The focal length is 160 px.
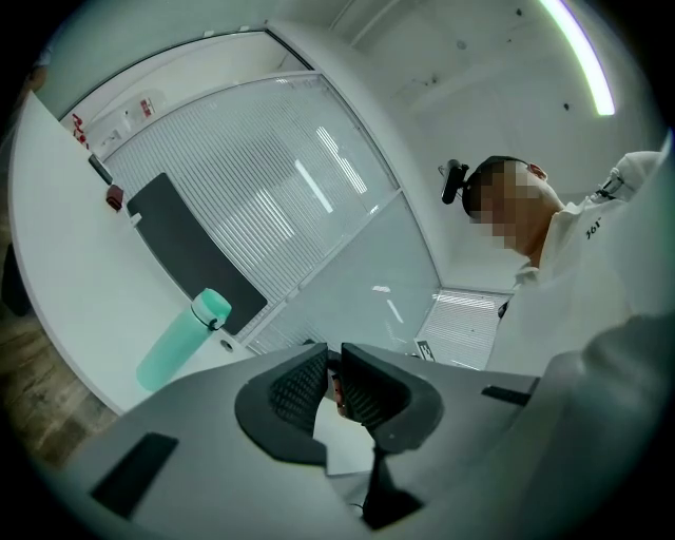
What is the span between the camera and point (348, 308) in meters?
1.032

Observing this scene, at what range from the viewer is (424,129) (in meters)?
1.435

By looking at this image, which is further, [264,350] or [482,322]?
[482,322]

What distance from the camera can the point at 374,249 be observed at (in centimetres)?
114.6

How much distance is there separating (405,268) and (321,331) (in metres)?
0.902

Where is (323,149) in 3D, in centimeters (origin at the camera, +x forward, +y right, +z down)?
(91.1, -9.3, -77.8)

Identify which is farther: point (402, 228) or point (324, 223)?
point (402, 228)

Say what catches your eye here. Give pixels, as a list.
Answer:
- dark panel [185, 248]

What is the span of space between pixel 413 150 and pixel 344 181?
3.759 ft

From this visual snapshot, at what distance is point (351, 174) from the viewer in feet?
3.380

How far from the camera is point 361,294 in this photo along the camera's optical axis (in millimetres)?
1085

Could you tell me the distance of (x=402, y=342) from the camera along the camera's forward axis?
1371mm

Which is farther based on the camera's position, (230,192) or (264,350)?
(264,350)

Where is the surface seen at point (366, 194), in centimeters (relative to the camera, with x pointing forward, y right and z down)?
(109.9, 21.4, -53.0)

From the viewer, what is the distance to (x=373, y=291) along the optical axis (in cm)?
115.0

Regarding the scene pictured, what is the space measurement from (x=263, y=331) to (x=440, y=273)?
185.4 centimetres

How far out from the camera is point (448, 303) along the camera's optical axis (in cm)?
154.7

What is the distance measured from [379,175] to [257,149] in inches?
35.87
